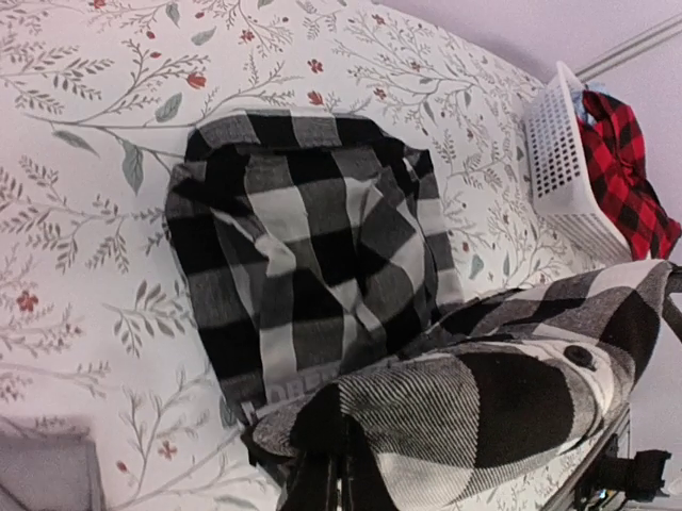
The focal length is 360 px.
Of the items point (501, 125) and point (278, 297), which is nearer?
point (278, 297)

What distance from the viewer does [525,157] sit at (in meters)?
0.482

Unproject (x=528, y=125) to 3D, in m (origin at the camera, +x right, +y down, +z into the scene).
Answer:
(0.292, -0.193, 0.484)

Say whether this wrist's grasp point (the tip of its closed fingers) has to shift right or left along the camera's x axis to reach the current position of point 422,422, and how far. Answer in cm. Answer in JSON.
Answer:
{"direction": "right", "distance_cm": 2.2}

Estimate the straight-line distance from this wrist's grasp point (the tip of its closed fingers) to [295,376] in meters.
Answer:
0.141

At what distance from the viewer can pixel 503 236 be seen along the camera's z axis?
1.320 ft

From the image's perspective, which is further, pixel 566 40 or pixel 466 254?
pixel 566 40

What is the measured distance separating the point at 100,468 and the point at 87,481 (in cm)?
1.7

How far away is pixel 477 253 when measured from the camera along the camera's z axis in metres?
0.369

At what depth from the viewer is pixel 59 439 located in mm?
154

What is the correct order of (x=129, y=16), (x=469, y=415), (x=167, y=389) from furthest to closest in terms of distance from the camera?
(x=129, y=16) → (x=167, y=389) → (x=469, y=415)

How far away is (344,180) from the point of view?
0.276 meters

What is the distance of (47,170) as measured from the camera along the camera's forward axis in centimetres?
18.3

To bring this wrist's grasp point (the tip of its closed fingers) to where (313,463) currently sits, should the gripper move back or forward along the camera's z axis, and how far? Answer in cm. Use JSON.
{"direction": "back", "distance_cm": 2.4}

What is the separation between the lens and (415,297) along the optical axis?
0.899ft

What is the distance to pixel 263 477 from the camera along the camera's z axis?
8.44 inches

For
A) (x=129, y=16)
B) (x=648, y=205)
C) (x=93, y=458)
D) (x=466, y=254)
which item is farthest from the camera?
(x=648, y=205)

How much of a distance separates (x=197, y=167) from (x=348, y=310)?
144mm

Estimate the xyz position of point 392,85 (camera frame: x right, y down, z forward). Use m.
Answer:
(0.059, -0.177, 0.360)

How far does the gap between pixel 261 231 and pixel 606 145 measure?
1.696ft

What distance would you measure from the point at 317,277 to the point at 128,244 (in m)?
0.128

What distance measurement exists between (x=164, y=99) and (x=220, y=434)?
240 mm

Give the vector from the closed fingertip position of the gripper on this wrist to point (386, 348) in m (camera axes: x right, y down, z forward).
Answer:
(0.036, 0.021, 0.169)

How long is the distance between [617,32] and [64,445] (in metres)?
0.934

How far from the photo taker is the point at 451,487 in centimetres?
8.6

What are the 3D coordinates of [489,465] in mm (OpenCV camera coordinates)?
(44, 62, 86)

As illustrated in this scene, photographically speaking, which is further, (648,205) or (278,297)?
(648,205)
